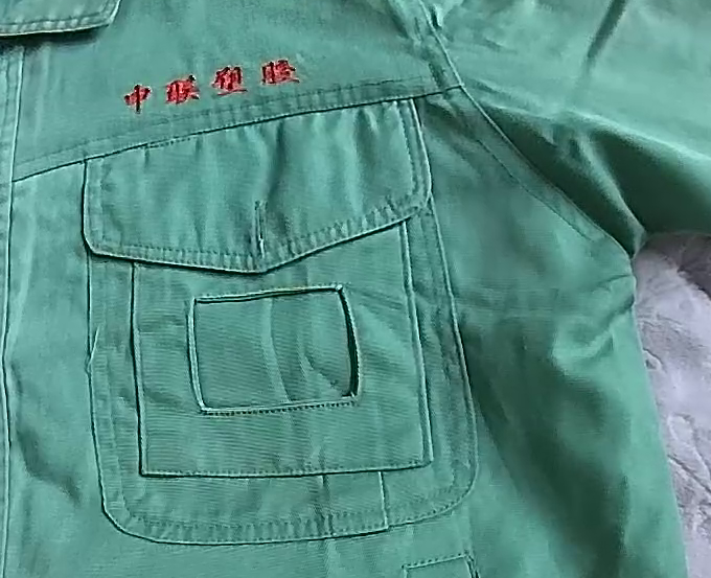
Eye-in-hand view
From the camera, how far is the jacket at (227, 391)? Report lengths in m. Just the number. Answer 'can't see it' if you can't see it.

0.243

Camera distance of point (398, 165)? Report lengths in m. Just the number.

0.271

